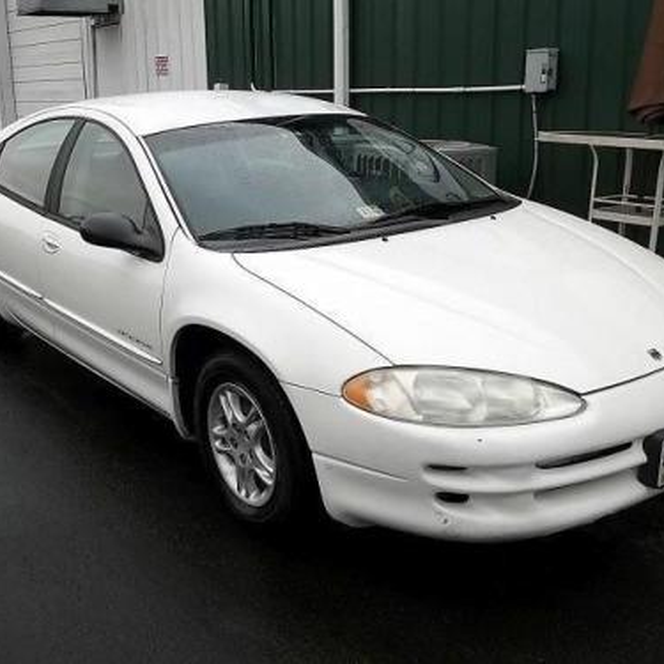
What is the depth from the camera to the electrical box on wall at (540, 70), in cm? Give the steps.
Edge pixels: (540, 47), (540, 94)
Physical span across the view ~ 34.5 cm
Span in pixels = 94 - 47 = 47 px
Focal length ~ 910 px
Distance = focal length * physical span / span in pixels = 910 * 34.5 / 47 = 668.0 cm
